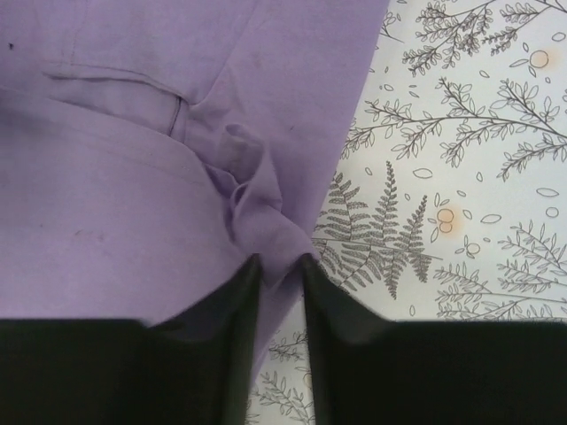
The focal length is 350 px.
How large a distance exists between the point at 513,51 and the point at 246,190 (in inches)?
6.20

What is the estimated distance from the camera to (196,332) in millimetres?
69

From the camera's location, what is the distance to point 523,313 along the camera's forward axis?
0.195 m

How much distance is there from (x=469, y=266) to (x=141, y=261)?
0.183m

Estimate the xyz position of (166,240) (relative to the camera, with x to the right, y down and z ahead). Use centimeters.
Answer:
(-6.3, 1.3, 18.8)

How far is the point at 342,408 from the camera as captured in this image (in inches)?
2.58

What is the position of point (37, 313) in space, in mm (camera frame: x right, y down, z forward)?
(-142, 56, 198)

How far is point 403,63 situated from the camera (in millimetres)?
186

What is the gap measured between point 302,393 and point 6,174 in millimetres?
215

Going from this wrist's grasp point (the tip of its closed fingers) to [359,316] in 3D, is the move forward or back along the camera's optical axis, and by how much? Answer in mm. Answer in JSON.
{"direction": "back", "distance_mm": 67}

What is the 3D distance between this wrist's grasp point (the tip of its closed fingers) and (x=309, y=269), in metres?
0.028

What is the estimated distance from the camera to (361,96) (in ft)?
0.625

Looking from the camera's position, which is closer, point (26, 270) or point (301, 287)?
point (301, 287)

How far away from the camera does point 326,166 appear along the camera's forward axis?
17.9cm

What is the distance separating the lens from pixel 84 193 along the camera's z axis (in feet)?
0.622

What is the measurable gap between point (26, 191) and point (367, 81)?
200 mm

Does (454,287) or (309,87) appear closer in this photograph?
(309,87)

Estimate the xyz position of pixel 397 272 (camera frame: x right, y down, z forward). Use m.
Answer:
(0.065, 0.032, 0.199)

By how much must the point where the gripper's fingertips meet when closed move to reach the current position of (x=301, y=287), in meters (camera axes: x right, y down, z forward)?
(0.010, 0.016, 0.022)

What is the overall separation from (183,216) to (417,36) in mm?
157

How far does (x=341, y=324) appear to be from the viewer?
0.248 feet

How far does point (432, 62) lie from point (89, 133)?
0.189 meters

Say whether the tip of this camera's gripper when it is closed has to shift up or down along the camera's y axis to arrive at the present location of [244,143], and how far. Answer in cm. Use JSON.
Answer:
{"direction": "up", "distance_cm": 5.6}

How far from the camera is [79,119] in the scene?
7.38 inches
